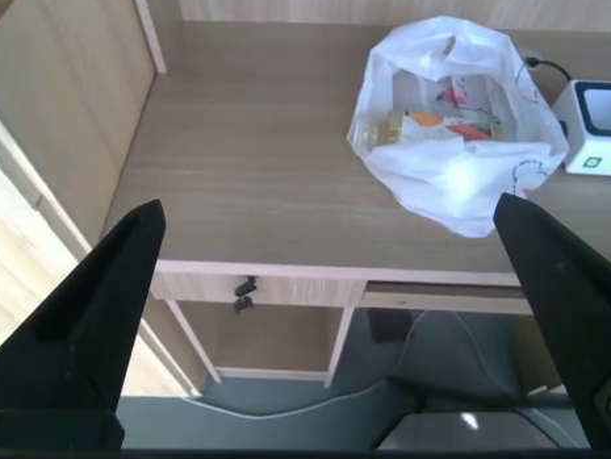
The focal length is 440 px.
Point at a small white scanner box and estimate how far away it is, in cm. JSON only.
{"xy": [601, 108], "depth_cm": 54.7}
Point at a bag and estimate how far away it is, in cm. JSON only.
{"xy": [432, 155], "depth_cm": 45.0}
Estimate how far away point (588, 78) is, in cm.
67.1
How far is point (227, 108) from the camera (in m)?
0.629
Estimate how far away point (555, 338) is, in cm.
10.1
